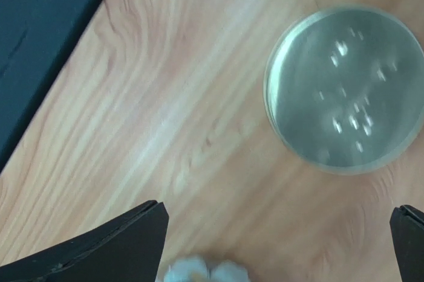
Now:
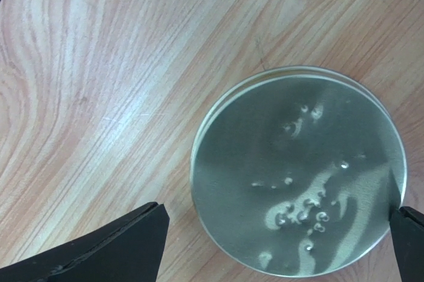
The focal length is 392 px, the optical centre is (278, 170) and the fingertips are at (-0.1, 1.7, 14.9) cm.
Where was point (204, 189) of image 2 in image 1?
[278, 98]
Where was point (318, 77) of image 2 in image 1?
[360, 11]
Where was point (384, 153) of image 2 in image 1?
[412, 67]
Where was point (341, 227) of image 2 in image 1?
[381, 126]
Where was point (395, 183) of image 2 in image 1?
[421, 91]
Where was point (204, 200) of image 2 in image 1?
[278, 107]
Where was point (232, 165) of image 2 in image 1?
[297, 81]
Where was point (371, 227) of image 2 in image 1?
[403, 125]
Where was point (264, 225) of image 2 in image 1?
[323, 127]
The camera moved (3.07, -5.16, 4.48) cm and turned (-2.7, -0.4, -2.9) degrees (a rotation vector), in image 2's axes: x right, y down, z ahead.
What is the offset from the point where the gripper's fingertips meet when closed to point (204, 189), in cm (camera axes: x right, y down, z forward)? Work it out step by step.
Match in image 1: (278, 98)
Lens distortion: small
Corrected for the turn = (278, 98) rotated by (2.7, 0.4, 2.9) degrees = (285, 79)
Disparity in y = 79 - 189 = -110 px
Pixels from centre = 79 - 170 = -91 px
Depth = (focal length * move down - pixels from centre * move ahead) / disparity = (392 * (-5.16) - (-91) * 4.48) / (-110) = (-2022.72 - (-407.68)) / (-110) = -1615.04 / (-110) = 14.7 cm
Right of the camera = (x - centre x) * depth / focal length = (204 - 278) * 14.7 / 392 = -2.8 cm
Down from the camera = (y - centre y) * depth / focal length = (189 - 170) * 14.7 / 392 = 0.7 cm
Offset = (right, down, depth) - fingertips = (-2.8, 0.7, 14.7) - (-0.1, 1.7, 14.9) = (-2.7, -1.0, -0.2) cm
Is that point where the fingertips would close? maybe
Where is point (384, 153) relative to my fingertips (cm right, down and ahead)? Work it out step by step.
Match in image 1: (412, 67)
Lens distortion: small
Corrected for the turn = (412, 67) rotated by (2.7, 0.4, 2.9) degrees = (422, 54)
Disparity in y = 54 - 153 = -99 px
Pixels from centre = 54 - 170 = -116 px
Depth = (focal length * move down - pixels from centre * move ahead) / disparity = (392 * (-5.16) - (-116) * 4.48) / (-99) = (-2022.72 - (-519.68)) / (-99) = -1503.04 / (-99) = 15.2 cm
Right of the camera = (x - centre x) * depth / focal length = (384 - 278) * 15.2 / 392 = 4.1 cm
Down from the camera = (y - centre y) * depth / focal length = (153 - 170) * 15.2 / 392 = -0.7 cm
Offset = (right, down, depth) - fingertips = (4.1, -0.7, 15.2) - (-0.1, 1.7, 14.9) = (4.2, -2.4, 0.3) cm
Is that point where the fingertips would close? no
